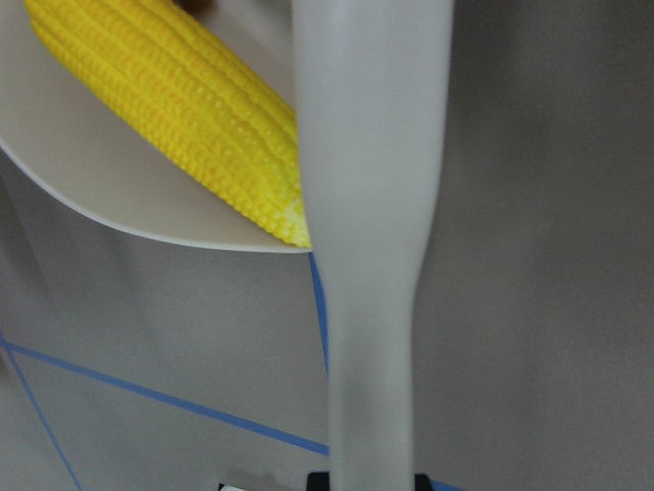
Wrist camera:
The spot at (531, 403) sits 23 cm from the camera.
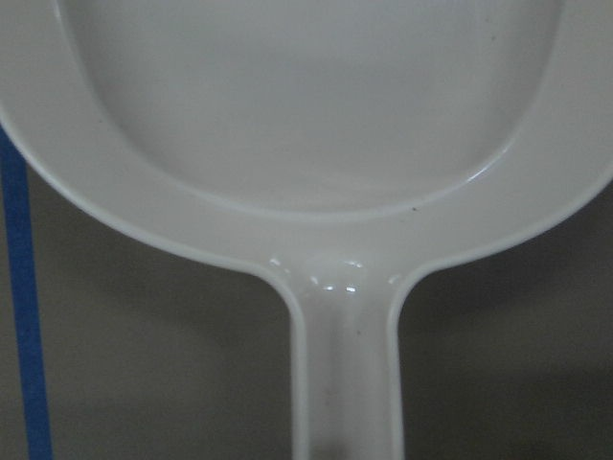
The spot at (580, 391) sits 20 cm from the camera.
